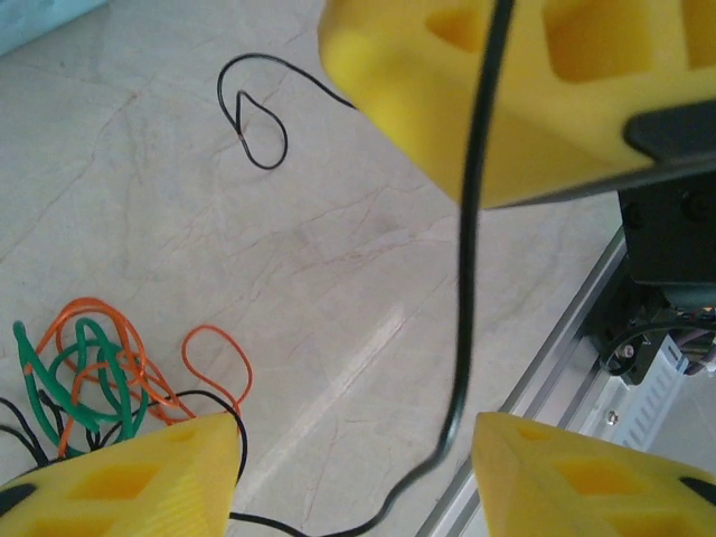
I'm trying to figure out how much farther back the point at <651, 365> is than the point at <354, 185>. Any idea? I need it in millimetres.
I'd say 101 mm.
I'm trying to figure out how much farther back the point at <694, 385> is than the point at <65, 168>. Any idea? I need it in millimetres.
I'd say 184 mm.
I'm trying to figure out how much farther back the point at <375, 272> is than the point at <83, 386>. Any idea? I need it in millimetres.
I'd say 66 mm.
